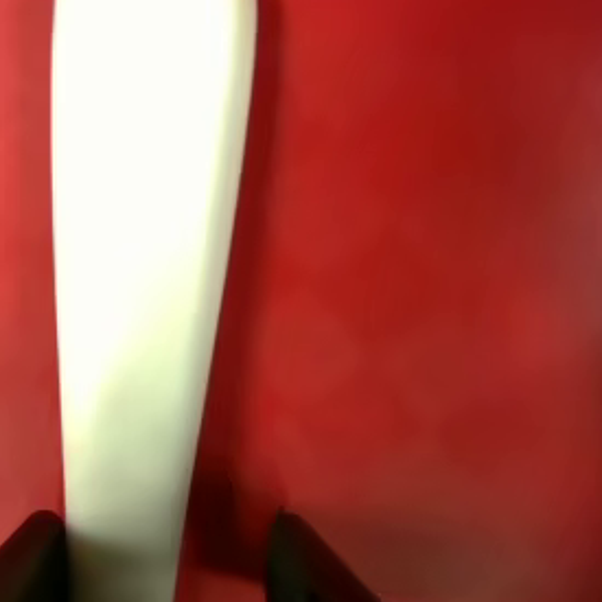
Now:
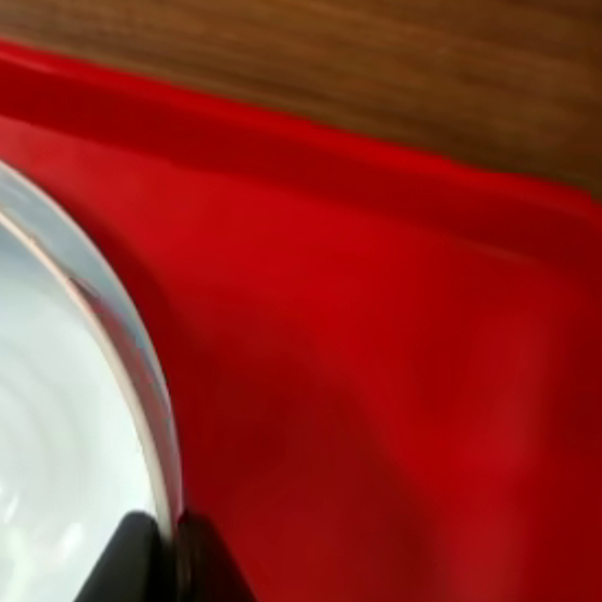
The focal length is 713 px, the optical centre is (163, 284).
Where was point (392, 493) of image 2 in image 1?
[428, 22]
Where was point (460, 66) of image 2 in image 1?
out of view
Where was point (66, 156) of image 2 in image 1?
out of view
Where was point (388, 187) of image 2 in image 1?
out of view
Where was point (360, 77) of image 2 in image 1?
out of view
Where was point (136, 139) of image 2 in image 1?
out of view
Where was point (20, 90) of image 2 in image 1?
out of view
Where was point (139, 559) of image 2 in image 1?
on the gripper
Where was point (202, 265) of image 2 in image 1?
out of view
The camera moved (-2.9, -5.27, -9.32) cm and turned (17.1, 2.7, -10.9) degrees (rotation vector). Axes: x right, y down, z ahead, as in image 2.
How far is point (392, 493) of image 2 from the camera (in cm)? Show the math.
In image 1: (428, 22)
Lens distortion: small
Corrected for the turn = (428, 22) rotated by (-17.1, -2.7, 10.9) degrees = (400, 294)
Shift in y = 294 - 493 = -199 px
Pixels from centre = 294 - 284 = 10 px
Depth = (focal length * move down - pixels from centre * move ahead) / shift = (713 * (-5.27) - 10 * (-9.32)) / (-199) = (-3757.51 - (-93.2)) / (-199) = -3664.31 / (-199) = 18.4 cm
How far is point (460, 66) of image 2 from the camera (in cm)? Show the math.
In image 1: out of view, so can't triangulate
Depth: about 19.4 cm
